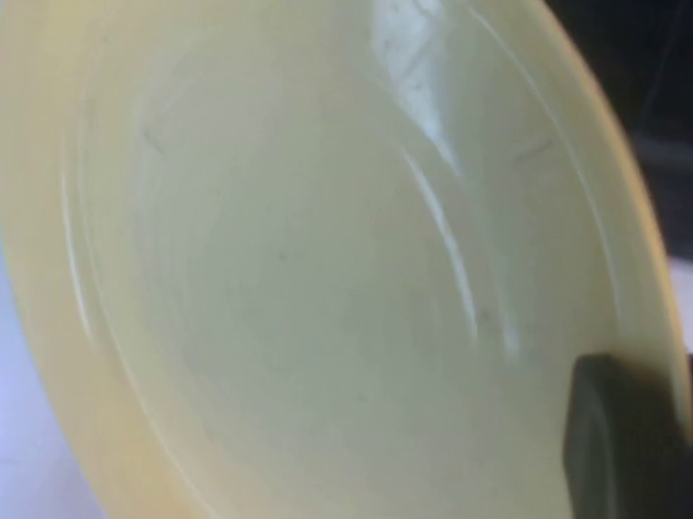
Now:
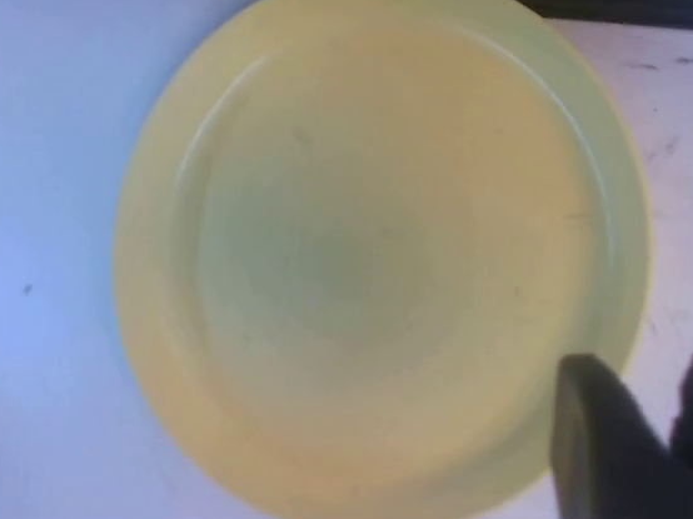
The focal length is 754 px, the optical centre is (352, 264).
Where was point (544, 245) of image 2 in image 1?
hidden
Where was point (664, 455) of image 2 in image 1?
on the gripper
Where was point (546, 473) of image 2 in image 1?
out of view
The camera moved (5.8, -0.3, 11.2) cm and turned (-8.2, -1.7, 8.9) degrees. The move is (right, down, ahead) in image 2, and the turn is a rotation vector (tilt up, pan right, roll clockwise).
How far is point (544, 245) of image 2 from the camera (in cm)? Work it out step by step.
In image 1: hidden, so can't triangulate
Depth by eye ≈ 24.7 cm
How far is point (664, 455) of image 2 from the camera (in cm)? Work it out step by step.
In image 1: it moves with the camera, so can't triangulate
Depth by eye ≈ 8.4 cm
